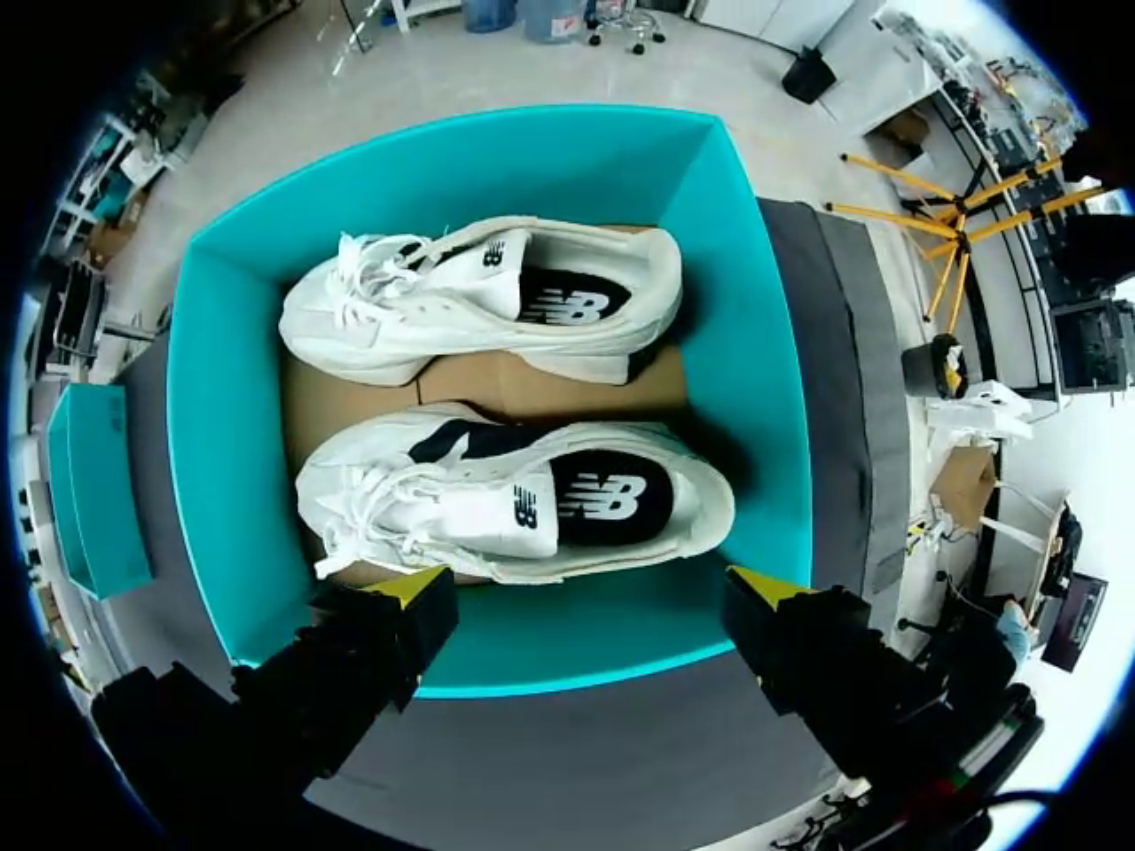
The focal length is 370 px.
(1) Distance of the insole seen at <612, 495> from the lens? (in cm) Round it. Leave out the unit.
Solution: 23
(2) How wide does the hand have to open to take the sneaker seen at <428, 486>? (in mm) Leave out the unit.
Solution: 84
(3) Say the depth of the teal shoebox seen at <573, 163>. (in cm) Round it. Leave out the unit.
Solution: 19
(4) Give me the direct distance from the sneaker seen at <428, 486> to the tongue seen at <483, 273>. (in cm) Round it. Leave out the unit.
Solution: 11
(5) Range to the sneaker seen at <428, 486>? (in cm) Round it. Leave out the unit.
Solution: 18
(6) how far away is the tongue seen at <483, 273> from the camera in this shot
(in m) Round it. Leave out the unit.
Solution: 0.17
